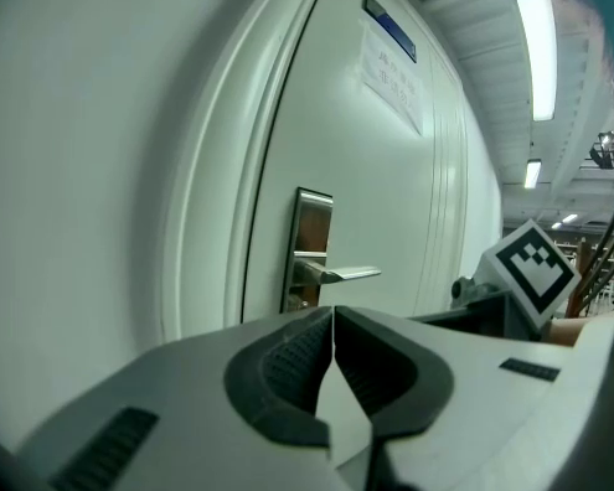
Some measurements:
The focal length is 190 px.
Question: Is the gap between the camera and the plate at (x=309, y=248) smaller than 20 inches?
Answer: yes

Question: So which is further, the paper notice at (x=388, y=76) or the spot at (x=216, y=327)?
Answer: I'd go with the paper notice at (x=388, y=76).

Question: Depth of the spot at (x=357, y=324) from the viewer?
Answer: 3.5 inches.

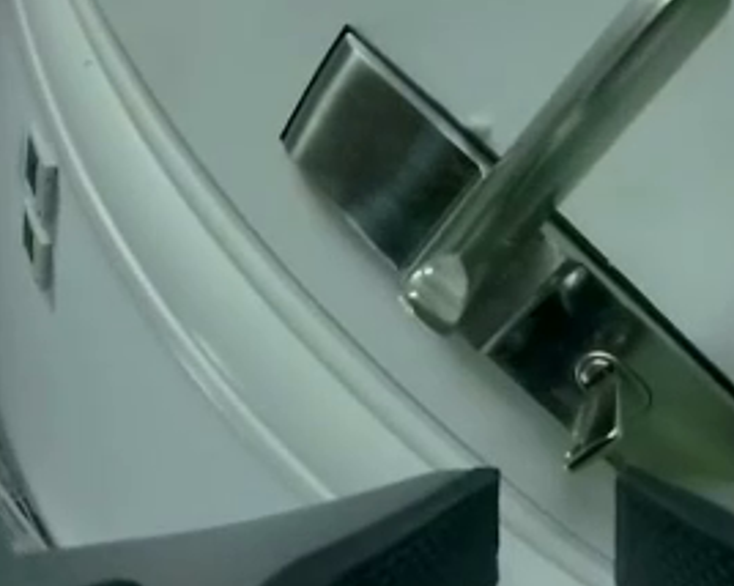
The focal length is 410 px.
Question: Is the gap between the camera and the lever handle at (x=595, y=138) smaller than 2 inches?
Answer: no

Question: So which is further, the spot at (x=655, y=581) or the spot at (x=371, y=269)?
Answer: I'd go with the spot at (x=371, y=269).

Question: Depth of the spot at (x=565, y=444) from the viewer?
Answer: 7.2 inches.

